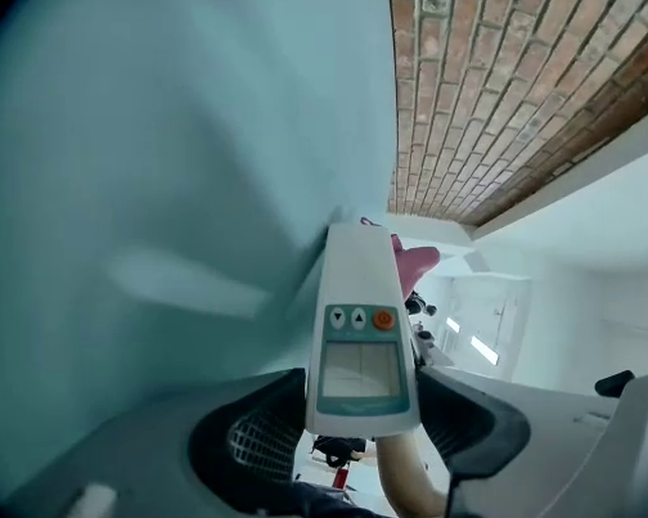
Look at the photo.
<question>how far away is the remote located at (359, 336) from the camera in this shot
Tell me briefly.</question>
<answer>The remote located at (359, 336) sits about 91 mm away.</answer>
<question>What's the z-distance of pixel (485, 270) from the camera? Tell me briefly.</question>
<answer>1245 mm or so.</answer>
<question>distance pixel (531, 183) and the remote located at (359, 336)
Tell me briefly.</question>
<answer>I'd say 1049 mm.</answer>
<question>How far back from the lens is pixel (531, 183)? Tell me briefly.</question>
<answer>I'd estimate 530 mm.</answer>
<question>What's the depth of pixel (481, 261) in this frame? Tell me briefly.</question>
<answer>Its depth is about 1254 mm.</answer>
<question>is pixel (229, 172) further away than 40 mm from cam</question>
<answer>yes</answer>
